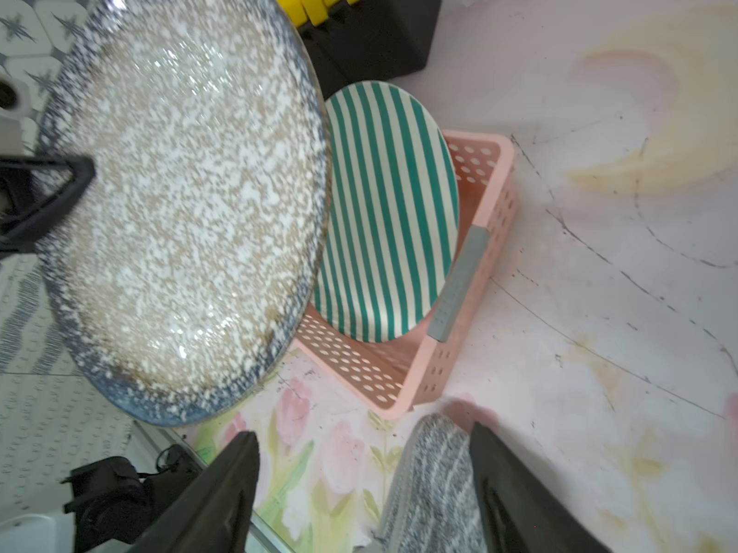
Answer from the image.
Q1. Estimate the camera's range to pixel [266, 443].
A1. 41 cm

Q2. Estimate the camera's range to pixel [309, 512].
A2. 34 cm

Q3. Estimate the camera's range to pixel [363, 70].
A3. 42 cm

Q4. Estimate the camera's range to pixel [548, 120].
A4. 29 cm

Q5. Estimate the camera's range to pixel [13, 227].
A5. 23 cm

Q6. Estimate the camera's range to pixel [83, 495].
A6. 36 cm

